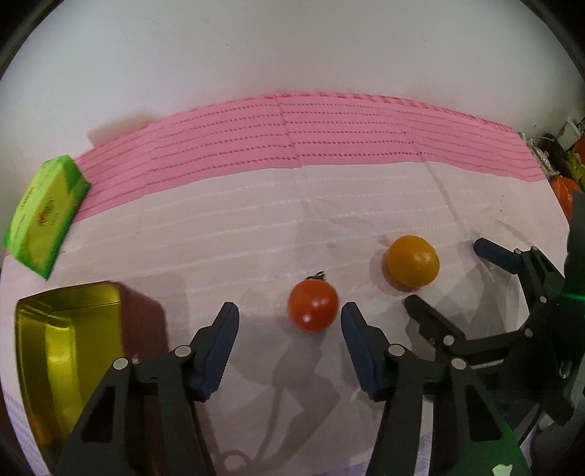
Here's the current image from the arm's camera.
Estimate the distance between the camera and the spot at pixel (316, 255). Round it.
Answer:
Roughly 16 cm from the viewpoint.
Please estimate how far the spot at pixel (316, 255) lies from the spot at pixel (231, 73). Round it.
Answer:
About 25 cm apart.
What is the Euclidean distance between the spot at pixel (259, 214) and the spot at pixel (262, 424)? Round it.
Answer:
My estimate is 15 cm.
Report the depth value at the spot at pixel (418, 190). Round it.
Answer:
About 19 cm.
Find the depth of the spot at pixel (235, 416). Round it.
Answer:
Approximately 11 cm.
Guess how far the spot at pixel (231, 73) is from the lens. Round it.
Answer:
Around 22 cm.
